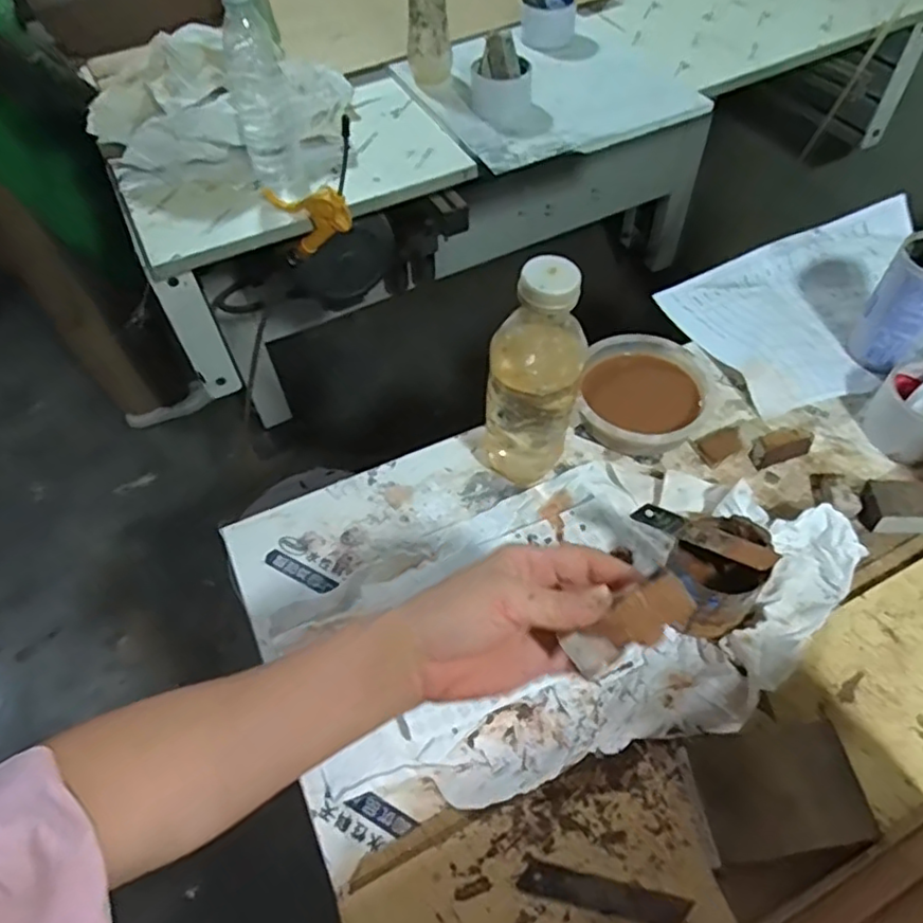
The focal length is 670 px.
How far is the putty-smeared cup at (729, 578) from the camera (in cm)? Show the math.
Edge pixels: (714, 517), (714, 640)
Physical span ≈ 9.1 cm
Span in pixels = 640 − 517 = 123 px
Distance = focal length × physical span / span in pixels = 670 × 9.1 / 123 = 49.6 cm
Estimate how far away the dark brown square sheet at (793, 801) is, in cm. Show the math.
Edge pixels: (703, 804), (855, 777)
Physical span ≈ 9.7 cm
Span in pixels = √((855 − 703)² + (804 − 777)²) = 154 px
Distance = focal length × physical span / span in pixels = 670 × 9.7 / 154 = 42.2 cm
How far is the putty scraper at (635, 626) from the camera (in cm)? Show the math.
Edge pixels: (568, 659), (688, 591)
Physical span ≈ 7.2 cm
Span in pixels = √((688 − 568)² + (659 − 591)²) = 138 px
Distance = focal length × physical span / span in pixels = 670 × 7.2 / 138 = 35.0 cm
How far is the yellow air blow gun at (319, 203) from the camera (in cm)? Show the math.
Edge pixels: (346, 114), (290, 262)
Physical span ≈ 19.0 cm
Span in pixels = √((346 − 290)² + (262 − 114)²) = 158 px
Distance = focal length × physical span / span in pixels = 670 × 19.0 / 158 = 80.6 cm
